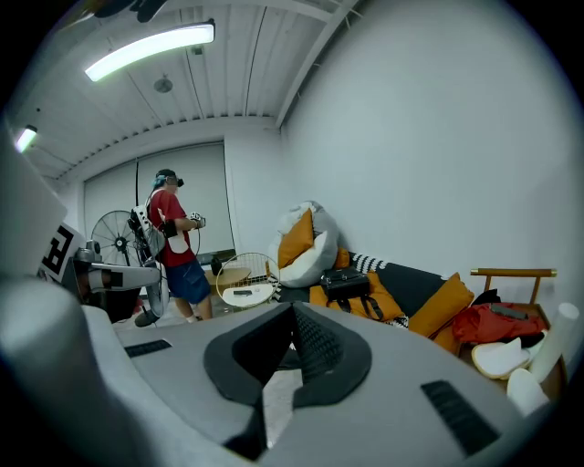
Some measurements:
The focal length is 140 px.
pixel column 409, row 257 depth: 66.6 cm
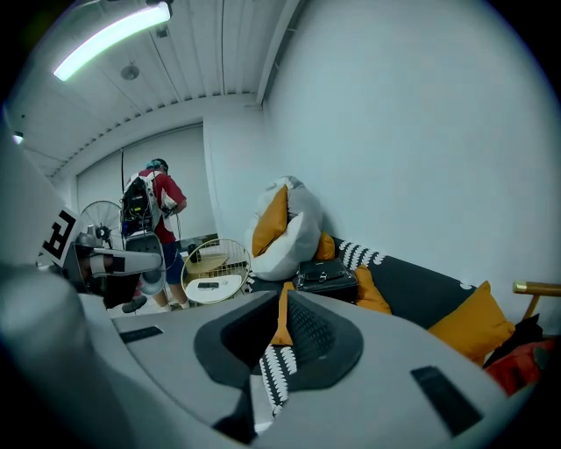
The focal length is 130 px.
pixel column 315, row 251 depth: 76.4 cm
